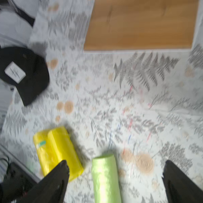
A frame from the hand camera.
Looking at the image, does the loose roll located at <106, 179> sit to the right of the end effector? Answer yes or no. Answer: No
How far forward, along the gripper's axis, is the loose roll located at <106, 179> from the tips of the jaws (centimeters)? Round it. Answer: Still 8 cm.
